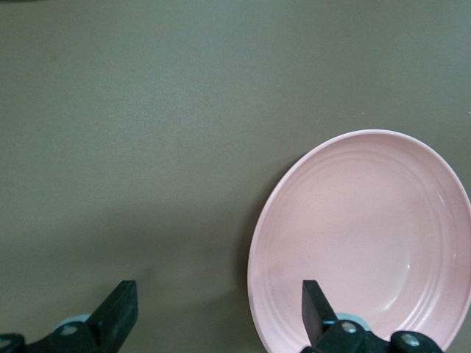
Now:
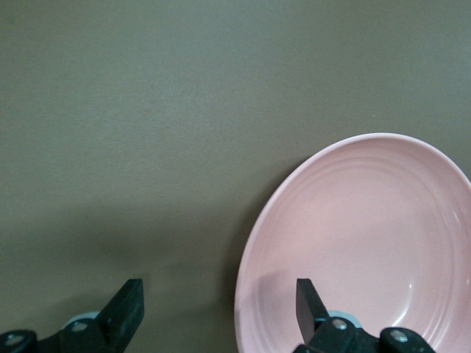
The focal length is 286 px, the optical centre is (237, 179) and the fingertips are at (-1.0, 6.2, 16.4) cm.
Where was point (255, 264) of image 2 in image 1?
[262, 251]
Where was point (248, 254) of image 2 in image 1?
[255, 243]
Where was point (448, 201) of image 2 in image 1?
[434, 185]
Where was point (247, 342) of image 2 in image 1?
[261, 318]
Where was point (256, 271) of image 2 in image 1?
[264, 255]
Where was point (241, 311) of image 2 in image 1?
[253, 289]
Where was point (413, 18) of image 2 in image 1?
[396, 21]
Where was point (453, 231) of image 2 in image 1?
[440, 212]
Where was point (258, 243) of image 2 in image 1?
[265, 231]
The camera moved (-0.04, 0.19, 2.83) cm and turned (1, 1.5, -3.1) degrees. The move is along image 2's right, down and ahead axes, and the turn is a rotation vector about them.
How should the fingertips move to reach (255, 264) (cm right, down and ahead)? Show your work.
Match in image 1: (262, 251)
Lens distortion: small
Corrected for the turn = (262, 251) rotated by (-1, -1.5, 3.1) degrees = (250, 257)
Parallax in y = 257 - 264 = -7 px, too small to triangulate
Depth ~ 17.0 cm
Right of the camera = (x - centre x) * depth / focal length = (255 - 237) * 17.0 / 286 = 1.1 cm
Down from the camera = (y - centre y) * depth / focal length = (264 - 179) * 17.0 / 286 = 5.1 cm
From the fingertips = (right, down, depth) - fingertips = (1.1, 5.1, 17.0) - (-1.0, 6.2, 16.4) = (2.1, -1.1, 0.6) cm
Would closing now pinch that exact spot? maybe
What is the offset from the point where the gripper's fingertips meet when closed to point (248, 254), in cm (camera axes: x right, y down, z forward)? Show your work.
Match in image 1: (255, 243)
Lens distortion: small
Corrected for the turn = (255, 243) rotated by (-1, -1.5, 3.1) degrees = (244, 249)
Parallax in y = 249 - 254 = -5 px, too small to triangulate
Depth ~ 15.1 cm
Right of the camera = (x - centre x) * depth / focal length = (248 - 237) * 15.1 / 286 = 0.6 cm
Down from the camera = (y - centre y) * depth / focal length = (254 - 179) * 15.1 / 286 = 4.0 cm
From the fingertips = (right, down, depth) - fingertips = (0.6, 4.0, 15.1) - (-1.0, 6.2, 16.4) = (1.6, -2.2, -1.3) cm
Would closing now pinch that exact spot? no
